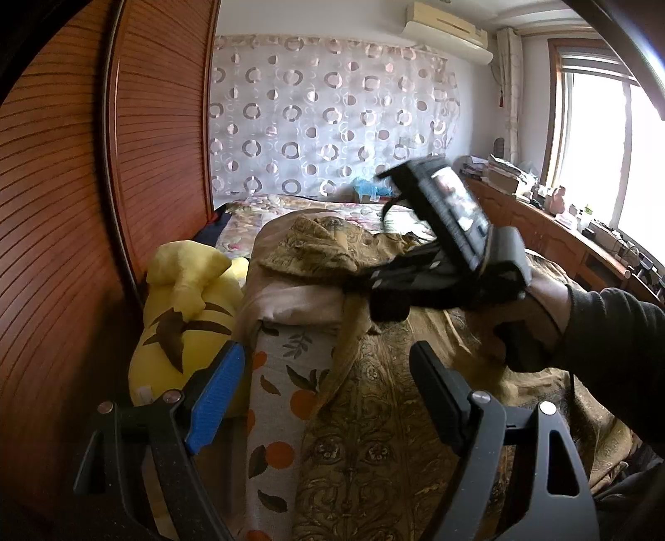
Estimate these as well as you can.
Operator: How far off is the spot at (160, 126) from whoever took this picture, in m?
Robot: 0.563 m
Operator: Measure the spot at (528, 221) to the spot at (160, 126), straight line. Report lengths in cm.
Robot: 203.3 cm
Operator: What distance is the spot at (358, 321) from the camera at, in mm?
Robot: 227 mm
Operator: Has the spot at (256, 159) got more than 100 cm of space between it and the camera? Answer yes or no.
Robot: yes
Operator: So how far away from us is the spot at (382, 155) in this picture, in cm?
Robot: 191.3 cm
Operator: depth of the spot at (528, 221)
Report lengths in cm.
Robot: 131.0 cm
